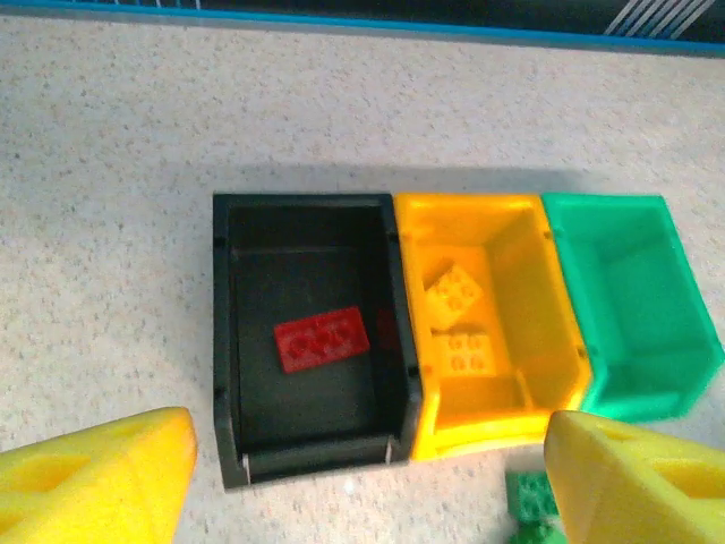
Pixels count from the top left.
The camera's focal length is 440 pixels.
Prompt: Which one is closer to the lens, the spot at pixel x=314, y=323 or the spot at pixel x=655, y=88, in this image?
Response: The spot at pixel x=314, y=323

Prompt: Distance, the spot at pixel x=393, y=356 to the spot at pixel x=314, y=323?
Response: Approximately 6.7 cm

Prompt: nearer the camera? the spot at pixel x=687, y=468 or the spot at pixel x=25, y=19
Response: The spot at pixel x=687, y=468

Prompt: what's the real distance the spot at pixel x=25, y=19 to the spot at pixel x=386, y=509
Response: Approximately 50.0 cm

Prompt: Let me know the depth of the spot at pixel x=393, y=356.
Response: Approximately 28.9 cm

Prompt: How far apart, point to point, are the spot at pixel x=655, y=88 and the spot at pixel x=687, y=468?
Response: Approximately 62.3 cm

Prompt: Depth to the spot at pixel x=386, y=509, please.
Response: Approximately 31.2 cm

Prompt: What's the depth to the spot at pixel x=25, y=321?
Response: Approximately 30.1 cm

